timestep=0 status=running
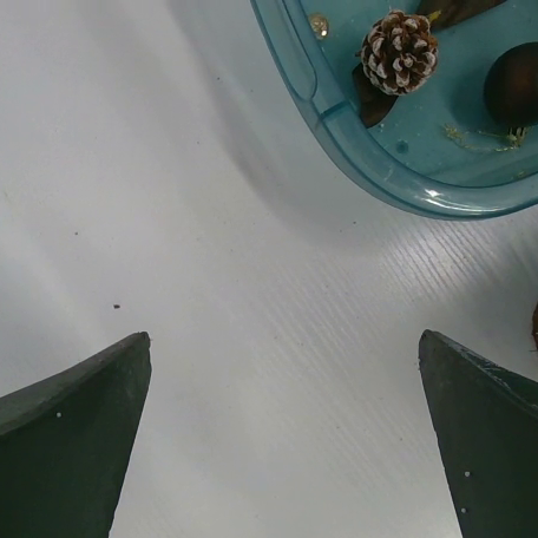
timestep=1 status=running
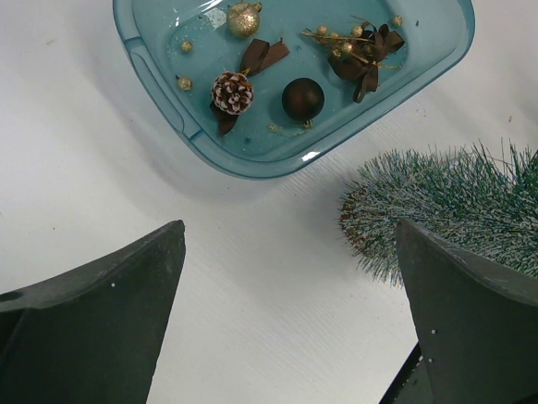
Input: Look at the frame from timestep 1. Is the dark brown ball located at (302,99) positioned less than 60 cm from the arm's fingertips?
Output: yes
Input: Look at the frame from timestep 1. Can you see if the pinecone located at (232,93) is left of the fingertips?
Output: yes
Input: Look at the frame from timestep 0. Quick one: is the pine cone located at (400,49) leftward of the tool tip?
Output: no
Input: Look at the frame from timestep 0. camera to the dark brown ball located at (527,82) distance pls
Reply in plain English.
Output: 26.0 cm from the camera.
